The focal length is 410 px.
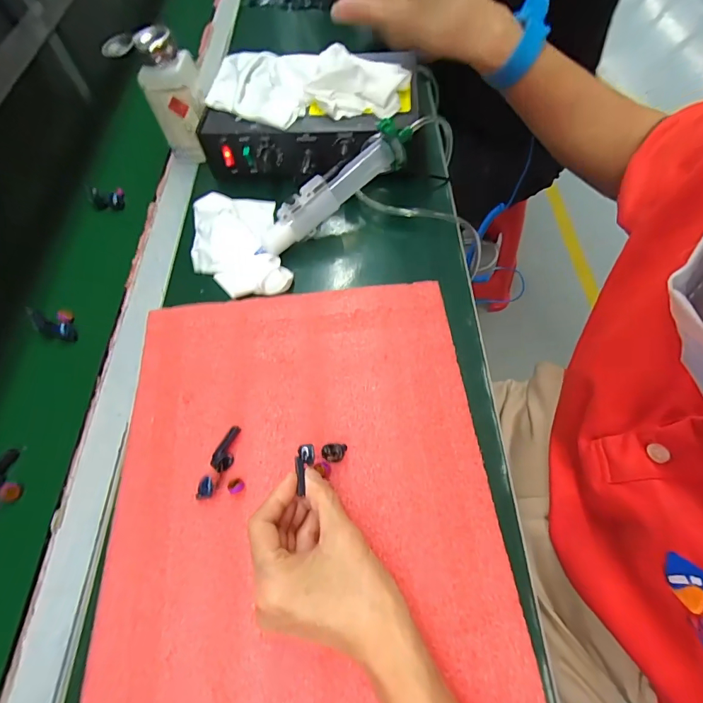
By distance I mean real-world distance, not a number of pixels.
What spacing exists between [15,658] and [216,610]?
0.441 feet

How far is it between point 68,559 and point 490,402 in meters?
0.330

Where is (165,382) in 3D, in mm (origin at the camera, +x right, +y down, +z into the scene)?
(-154, 26, 340)

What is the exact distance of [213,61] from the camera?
2.152ft

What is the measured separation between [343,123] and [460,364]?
278 mm

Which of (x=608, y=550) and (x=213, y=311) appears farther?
(x=213, y=311)

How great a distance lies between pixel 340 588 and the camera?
8.52 inches

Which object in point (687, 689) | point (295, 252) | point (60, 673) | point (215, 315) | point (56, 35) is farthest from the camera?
point (56, 35)

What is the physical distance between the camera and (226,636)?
0.253 metres

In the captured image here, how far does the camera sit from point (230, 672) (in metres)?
0.244

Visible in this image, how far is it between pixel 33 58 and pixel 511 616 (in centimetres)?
164.8

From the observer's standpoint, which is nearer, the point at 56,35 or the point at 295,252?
the point at 295,252

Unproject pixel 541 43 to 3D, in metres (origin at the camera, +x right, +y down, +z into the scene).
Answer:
(0.141, -0.228, 0.304)

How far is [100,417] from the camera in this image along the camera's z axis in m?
0.341

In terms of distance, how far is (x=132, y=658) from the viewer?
25.1 centimetres

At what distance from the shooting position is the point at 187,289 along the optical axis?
0.401 meters

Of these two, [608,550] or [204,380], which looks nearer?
[608,550]

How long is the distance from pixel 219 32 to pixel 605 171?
0.642 metres

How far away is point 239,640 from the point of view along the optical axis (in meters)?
0.252

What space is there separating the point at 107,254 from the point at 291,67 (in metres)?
1.324

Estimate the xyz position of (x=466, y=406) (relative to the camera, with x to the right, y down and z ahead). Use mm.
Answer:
(89, 43, 318)

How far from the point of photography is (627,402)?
0.259 meters

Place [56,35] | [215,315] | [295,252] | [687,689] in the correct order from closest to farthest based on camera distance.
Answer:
[687,689], [215,315], [295,252], [56,35]
